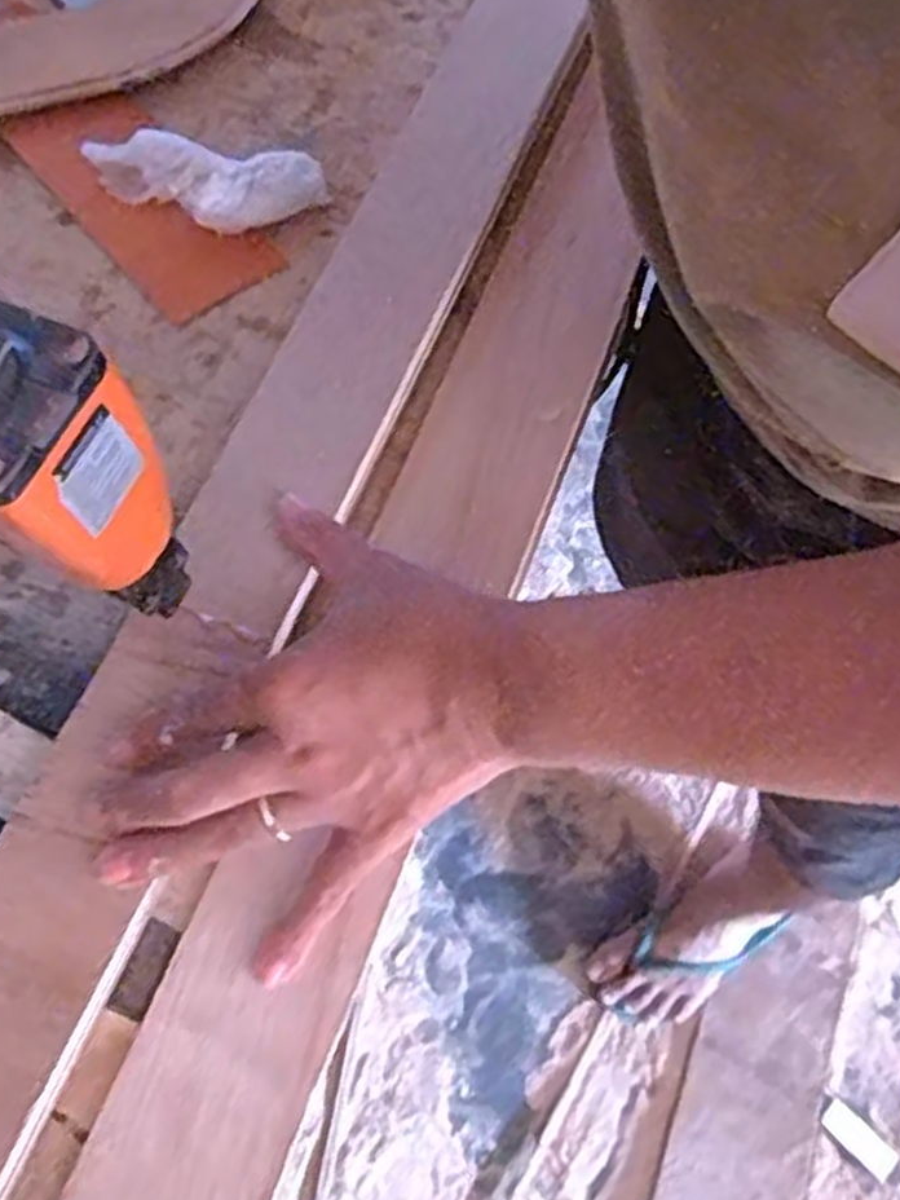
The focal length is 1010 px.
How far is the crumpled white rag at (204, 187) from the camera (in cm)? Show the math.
Endpoints: (82, 156), (328, 194)
Actual size ≈ 13.4 cm
Apparent size = √((328 - 82)² + (194 - 156)²) = 249 px
Depth = focal length · actual size / apparent size = 1010 · 13.4 / 249 = 54.4 cm
